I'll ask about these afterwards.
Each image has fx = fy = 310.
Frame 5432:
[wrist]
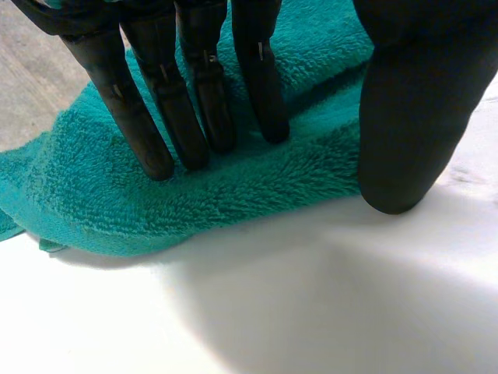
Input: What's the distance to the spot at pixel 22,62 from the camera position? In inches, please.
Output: 21.1 inches
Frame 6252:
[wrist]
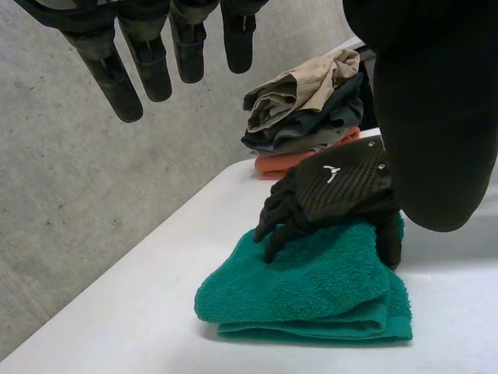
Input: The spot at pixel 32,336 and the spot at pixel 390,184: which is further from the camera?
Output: The spot at pixel 32,336
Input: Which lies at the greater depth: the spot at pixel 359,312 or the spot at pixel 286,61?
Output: The spot at pixel 286,61
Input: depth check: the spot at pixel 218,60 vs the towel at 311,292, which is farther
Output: The spot at pixel 218,60
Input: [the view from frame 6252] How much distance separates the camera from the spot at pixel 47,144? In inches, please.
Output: 23.8 inches
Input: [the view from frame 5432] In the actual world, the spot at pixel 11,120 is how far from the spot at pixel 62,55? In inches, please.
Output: 6.0 inches
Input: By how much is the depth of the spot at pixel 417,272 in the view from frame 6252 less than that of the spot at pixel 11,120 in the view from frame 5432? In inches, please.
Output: 8.9 inches
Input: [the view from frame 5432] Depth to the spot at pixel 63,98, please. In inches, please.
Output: 23.1 inches
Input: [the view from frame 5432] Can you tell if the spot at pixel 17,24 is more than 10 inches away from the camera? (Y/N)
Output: Y
